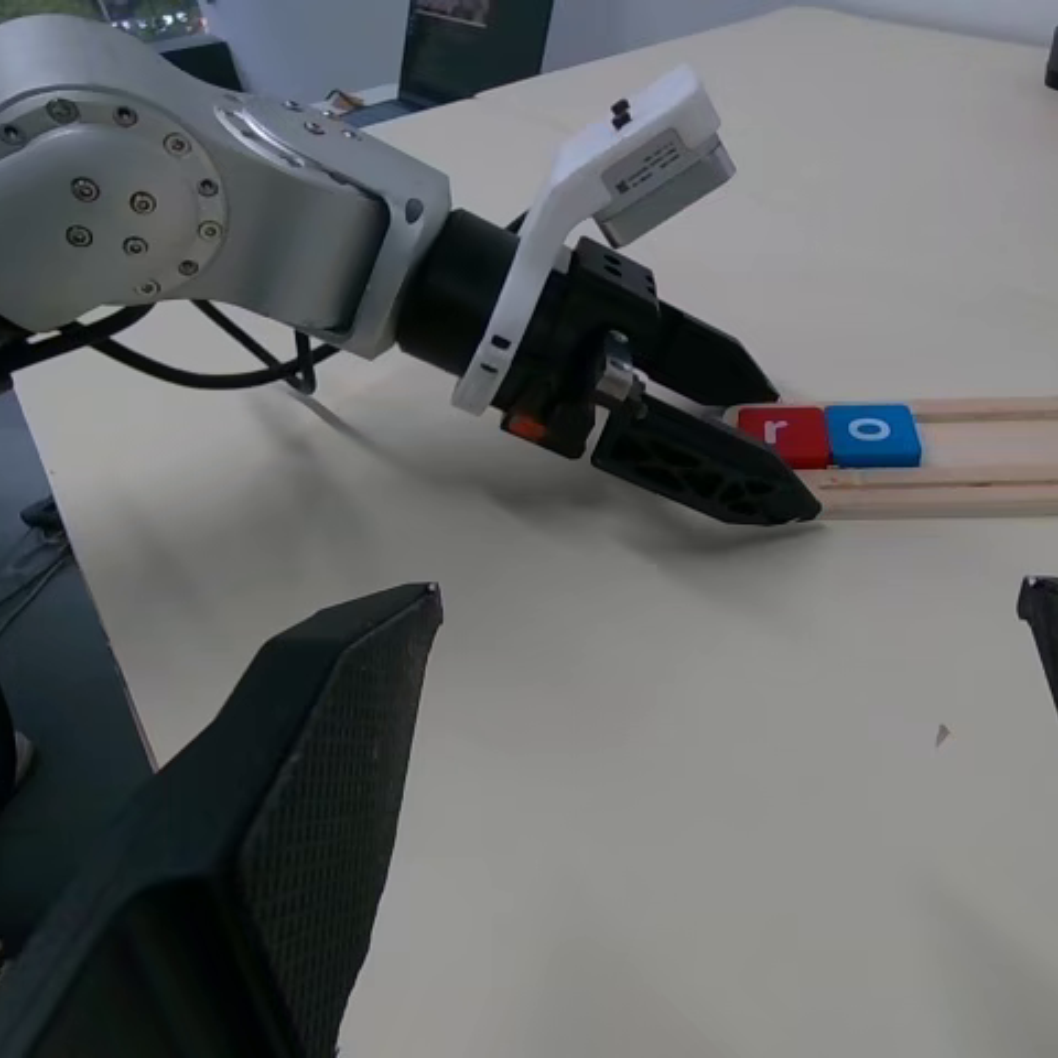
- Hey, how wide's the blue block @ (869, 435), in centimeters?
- 3.0 cm.
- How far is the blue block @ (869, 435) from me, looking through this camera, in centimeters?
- 30.4 cm.
